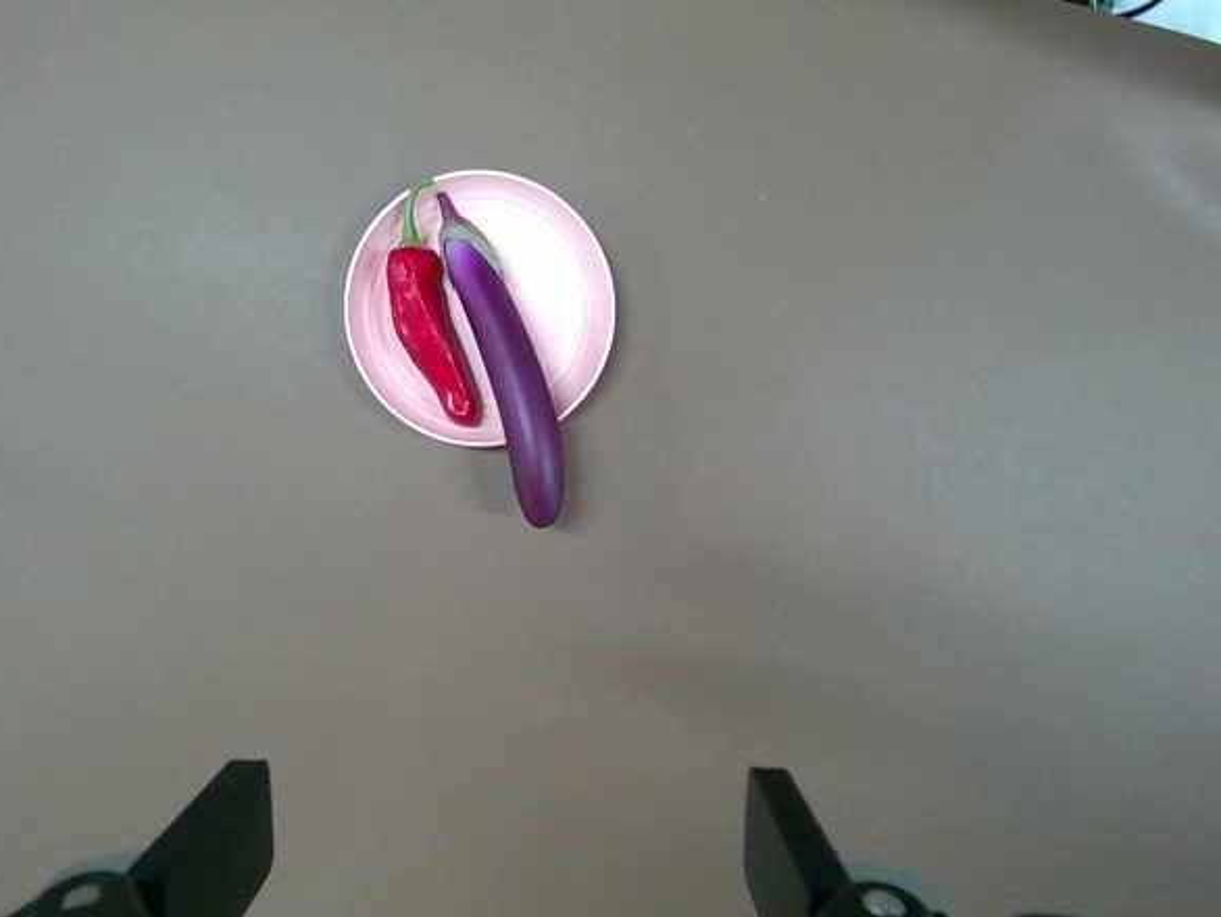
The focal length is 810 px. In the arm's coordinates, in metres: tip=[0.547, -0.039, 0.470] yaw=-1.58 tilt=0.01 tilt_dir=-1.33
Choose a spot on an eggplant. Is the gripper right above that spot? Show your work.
Eggplant: at (528, 415)
Spot straight below the gripper: (540, 537)
Offset right in the picture ≈ -0.006 m
Offset up in the picture ≈ 0.093 m
Picture right, in the arm's axes = (cos(yaw), sin(yaw)) = (cos(-1.58), sin(-1.58)) = (-0.009, -1.000)
Picture up, in the arm's axes = (-sin(yaw), cos(yaw)) = (1.000, -0.009)
Move = offset right × picture right + offset up × picture up = -0.006 × (-0.009, -1.000) + 0.093 × (1.000, -0.009) = (0.093, 0.005) m
New position = tip + move = (0.547, -0.039) + (0.093, 0.005) = (0.640, -0.034) m
Length of the move = √(0.093² + 0.005²) = 0.093 m
Lined up (within 0.02 m)? 0.093 ≥ 0.02, so no
